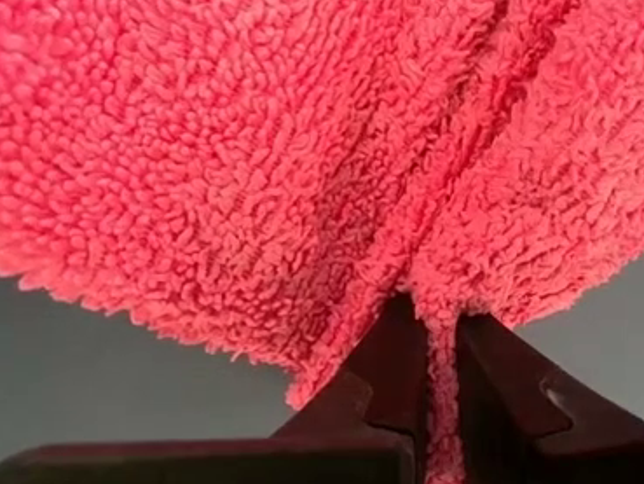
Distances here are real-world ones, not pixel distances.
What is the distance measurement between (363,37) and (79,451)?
0.076 m

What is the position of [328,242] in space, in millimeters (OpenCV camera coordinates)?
(1, 0, 103)

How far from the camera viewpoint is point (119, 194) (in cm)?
9.1

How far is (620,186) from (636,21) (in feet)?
0.090

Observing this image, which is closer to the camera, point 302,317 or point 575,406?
point 575,406

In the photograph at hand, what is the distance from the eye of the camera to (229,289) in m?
0.102

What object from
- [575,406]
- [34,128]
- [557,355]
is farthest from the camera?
[557,355]

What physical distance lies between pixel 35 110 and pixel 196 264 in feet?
0.108

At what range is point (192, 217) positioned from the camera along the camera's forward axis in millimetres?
95

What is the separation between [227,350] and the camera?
105mm

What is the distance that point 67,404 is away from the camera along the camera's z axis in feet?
0.352

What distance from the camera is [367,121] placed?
0.098m

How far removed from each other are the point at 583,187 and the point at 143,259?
0.244 feet

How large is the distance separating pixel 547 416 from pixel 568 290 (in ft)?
0.137

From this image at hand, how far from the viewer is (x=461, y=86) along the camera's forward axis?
9.7 cm

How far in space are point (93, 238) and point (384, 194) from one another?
0.048m

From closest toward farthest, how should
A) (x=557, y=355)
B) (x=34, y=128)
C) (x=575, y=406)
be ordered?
(x=575, y=406) < (x=34, y=128) < (x=557, y=355)

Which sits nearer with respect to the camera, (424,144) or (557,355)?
(424,144)

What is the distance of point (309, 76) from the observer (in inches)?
3.65

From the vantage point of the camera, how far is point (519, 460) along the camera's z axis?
6.0 cm

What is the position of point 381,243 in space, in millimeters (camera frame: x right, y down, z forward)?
(11, 0, 102)

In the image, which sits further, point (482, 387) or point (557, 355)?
point (557, 355)

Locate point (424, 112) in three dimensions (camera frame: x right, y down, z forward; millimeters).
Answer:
(18, -23, 97)
